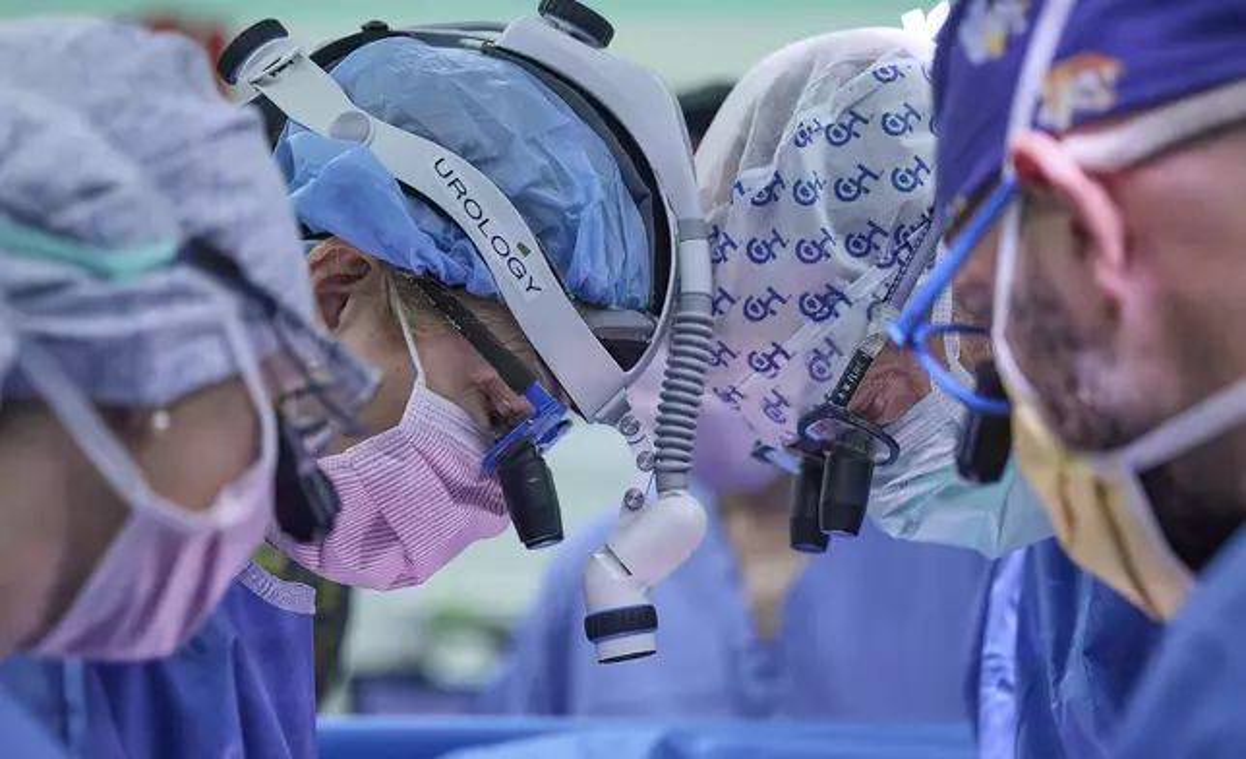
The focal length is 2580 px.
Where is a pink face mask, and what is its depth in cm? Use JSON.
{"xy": [157, 529], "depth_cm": 116.4}
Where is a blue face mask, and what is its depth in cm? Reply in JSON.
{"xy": [949, 496], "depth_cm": 156.1}
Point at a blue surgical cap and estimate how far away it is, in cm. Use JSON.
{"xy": [498, 150], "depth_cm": 146.3}
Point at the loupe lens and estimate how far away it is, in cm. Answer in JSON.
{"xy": [302, 496], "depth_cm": 126.2}
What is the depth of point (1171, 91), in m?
1.119
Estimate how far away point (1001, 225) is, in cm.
117.9
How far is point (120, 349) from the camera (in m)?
1.145
